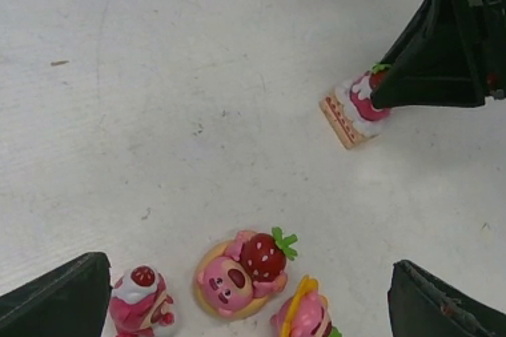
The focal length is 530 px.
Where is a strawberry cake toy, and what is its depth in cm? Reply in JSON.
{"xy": [239, 275], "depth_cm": 33.9}
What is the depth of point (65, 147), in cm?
36.6
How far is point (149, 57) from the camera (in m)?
0.41
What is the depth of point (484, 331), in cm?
9.1
